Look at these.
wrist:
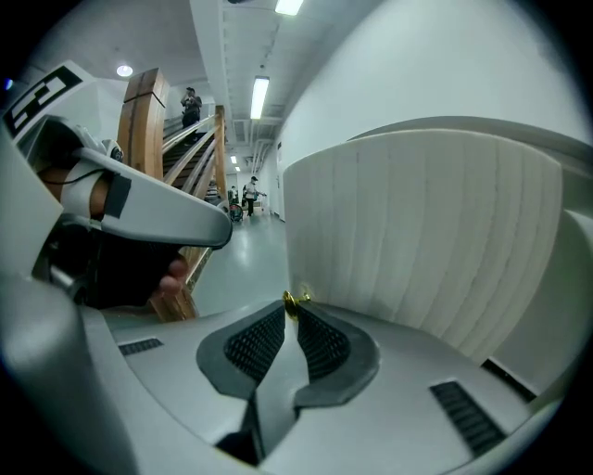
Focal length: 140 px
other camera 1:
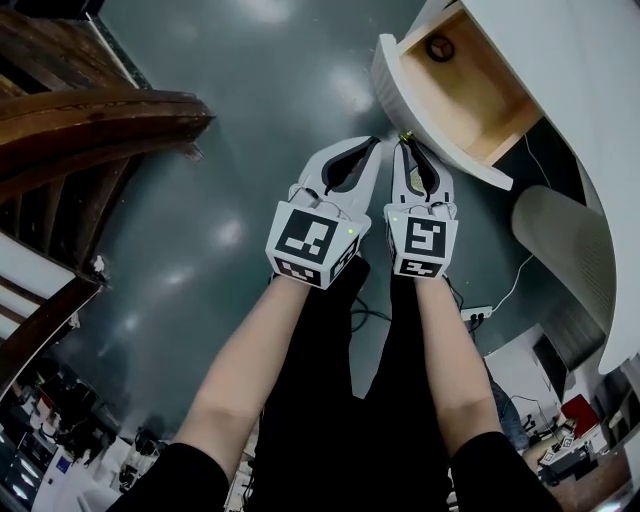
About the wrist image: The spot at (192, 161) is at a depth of 1.07 m.
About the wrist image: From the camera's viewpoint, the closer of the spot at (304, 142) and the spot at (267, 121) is the spot at (304, 142).
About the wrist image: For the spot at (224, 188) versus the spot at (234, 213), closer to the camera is the spot at (224, 188).
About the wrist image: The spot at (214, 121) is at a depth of 1.73 m.
